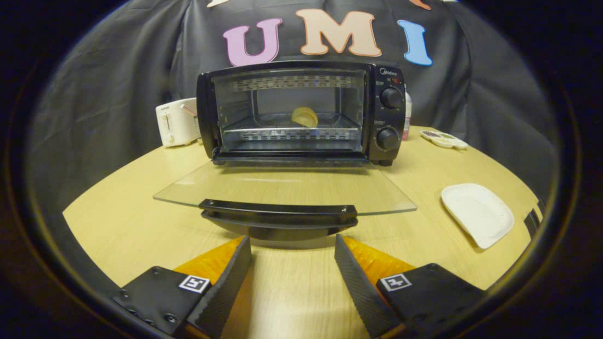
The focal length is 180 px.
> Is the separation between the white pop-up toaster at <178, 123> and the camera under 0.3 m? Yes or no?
No
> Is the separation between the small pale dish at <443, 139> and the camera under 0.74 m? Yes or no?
Yes
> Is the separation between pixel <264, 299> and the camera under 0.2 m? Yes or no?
Yes
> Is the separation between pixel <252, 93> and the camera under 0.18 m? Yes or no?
No
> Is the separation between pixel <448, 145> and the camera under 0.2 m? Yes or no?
No
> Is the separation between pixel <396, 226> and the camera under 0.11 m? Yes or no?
No
